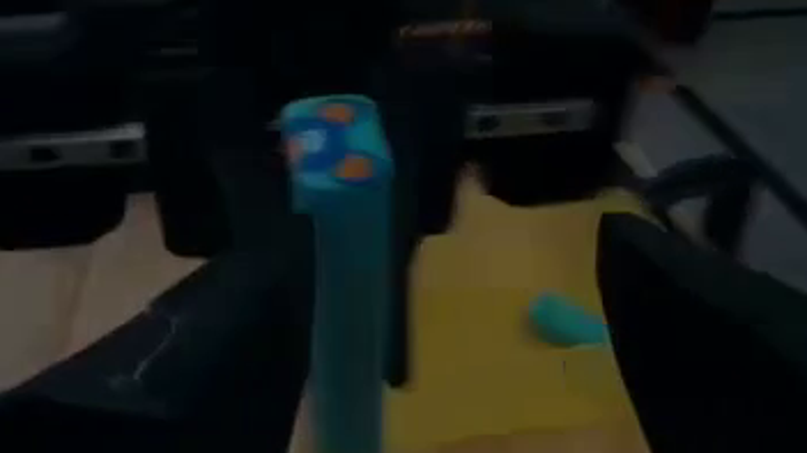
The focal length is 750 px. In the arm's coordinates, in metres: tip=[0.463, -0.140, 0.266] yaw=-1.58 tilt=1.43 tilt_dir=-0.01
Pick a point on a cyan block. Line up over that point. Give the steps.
Cyan block: pixel (336, 283)
Spot straight below the gripper: below the picture
Offset right in the picture ≈ -0.019 m
Offset up in the picture ≈ 0.016 m
Picture right, in the arm's axes = (cos(yaw), sin(yaw)) = (cos(-1.58), sin(-1.58)) = (-0.009, -1.000)
Picture up, in the arm's axes = (-sin(yaw), cos(yaw)) = (1.000, -0.009)
Move = offset right * picture right + offset up * picture up = -0.019 * (-0.009, -1.000) + 0.016 * (1.000, -0.009) = (0.016, 0.019) m
New position = tip + move = (0.463, -0.140) + (0.016, 0.019) = (0.479, -0.121) m
Distance to move = sqrt(0.016^2 + 0.019^2) = 0.025 m
Lined up before the move (within 0.02 m)? 0.025 >= 0.02, so no
